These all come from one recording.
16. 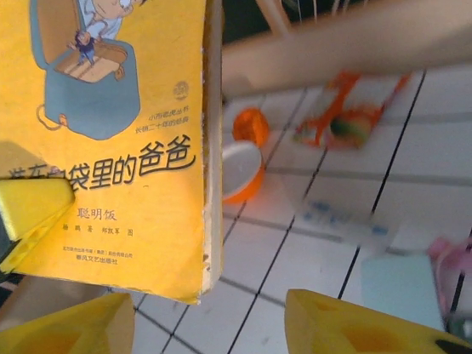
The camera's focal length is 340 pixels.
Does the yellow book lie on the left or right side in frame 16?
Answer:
left
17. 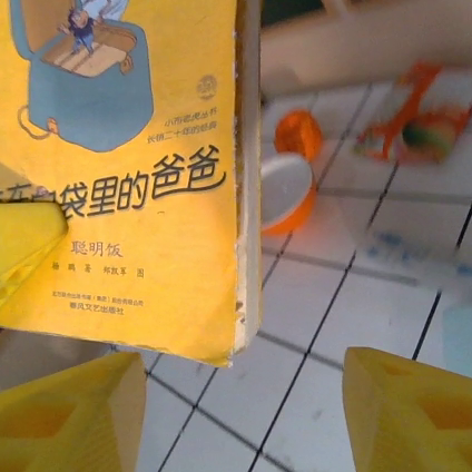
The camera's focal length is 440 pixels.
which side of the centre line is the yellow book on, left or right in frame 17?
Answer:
left
